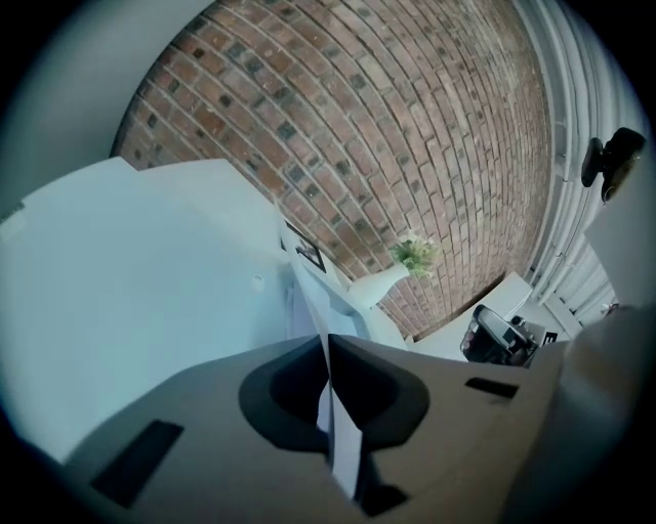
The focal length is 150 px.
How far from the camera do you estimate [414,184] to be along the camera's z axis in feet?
1.551

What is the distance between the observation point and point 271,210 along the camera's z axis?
16.27 inches

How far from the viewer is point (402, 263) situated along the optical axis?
0.467 metres

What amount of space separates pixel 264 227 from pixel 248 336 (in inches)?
9.55

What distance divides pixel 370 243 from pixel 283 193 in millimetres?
362

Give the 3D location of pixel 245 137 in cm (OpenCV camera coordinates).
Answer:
(-22.3, -33.2, 32.4)

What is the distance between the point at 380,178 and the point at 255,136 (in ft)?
1.267

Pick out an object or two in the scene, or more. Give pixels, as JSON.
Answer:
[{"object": "thin paper", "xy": [343, 450]}]

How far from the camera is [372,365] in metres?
0.062

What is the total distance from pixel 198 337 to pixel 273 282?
0.142m

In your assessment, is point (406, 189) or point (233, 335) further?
point (406, 189)

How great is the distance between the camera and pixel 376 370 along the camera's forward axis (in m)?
0.060

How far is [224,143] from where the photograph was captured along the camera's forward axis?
321mm

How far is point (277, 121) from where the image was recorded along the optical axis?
0.315 m

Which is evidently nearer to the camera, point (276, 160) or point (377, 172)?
point (276, 160)

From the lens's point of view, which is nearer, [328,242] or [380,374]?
[380,374]

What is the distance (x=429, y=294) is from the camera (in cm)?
92.2

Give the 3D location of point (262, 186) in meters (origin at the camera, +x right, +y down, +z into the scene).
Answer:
(-0.192, -0.217, 0.411)
